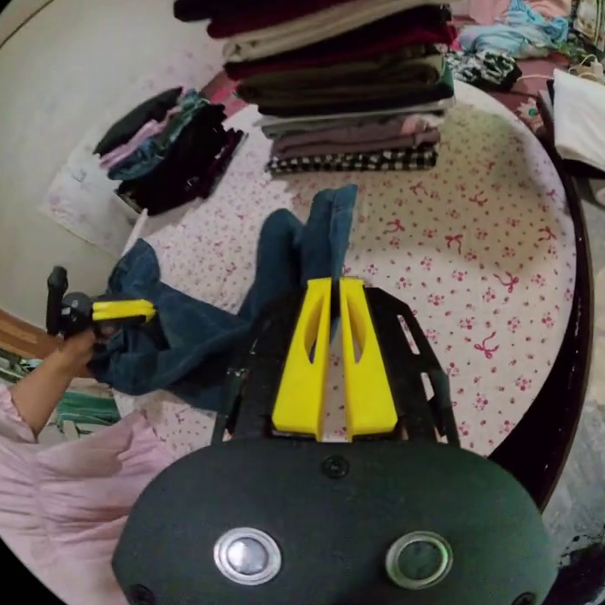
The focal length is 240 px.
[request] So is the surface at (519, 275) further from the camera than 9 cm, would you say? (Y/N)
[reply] Y.
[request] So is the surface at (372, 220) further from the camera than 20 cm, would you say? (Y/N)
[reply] Y.
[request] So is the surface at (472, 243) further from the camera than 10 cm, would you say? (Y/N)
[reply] Y.
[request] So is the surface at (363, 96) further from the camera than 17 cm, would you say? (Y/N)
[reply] Y.
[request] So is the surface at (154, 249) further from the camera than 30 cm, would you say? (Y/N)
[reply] Y.
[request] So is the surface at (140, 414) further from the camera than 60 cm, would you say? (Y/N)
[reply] N.
